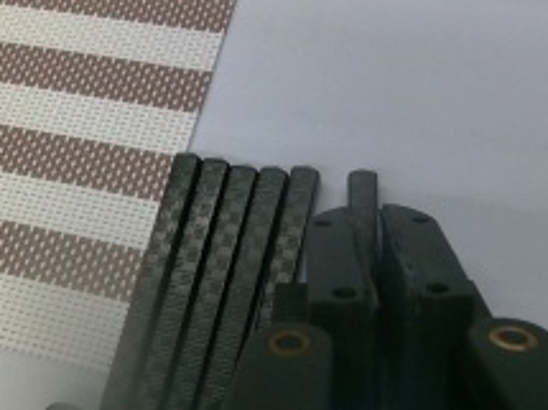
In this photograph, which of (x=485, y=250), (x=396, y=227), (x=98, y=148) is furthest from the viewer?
(x=98, y=148)

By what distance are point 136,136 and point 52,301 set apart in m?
0.041

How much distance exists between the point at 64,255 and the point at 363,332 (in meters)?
0.076

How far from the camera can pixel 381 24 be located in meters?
0.133

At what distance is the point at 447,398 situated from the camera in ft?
0.248

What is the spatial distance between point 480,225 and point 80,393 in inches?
3.47

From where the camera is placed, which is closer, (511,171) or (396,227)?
(396,227)

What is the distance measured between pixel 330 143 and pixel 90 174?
55 mm

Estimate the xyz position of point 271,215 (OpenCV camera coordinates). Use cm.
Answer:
(0.0, 0.2, 11.4)

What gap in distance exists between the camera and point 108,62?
0.462ft

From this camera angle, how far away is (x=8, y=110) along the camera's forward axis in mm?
140

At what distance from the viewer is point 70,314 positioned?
119 mm

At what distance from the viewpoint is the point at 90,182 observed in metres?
0.130

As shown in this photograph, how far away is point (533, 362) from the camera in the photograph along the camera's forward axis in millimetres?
63

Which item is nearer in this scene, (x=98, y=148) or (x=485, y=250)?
(x=485, y=250)

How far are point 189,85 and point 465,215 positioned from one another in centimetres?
7.1

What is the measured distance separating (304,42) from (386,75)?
22 millimetres

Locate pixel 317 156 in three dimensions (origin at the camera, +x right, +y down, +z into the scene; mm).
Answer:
(10, -11, 123)

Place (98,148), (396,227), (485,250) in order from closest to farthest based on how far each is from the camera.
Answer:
(396,227)
(485,250)
(98,148)

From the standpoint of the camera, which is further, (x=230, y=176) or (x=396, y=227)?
(x=230, y=176)

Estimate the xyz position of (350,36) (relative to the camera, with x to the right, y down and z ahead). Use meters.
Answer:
(0.019, -0.040, 0.133)

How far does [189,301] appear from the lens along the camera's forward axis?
0.112 metres

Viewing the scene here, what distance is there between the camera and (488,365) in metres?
0.063
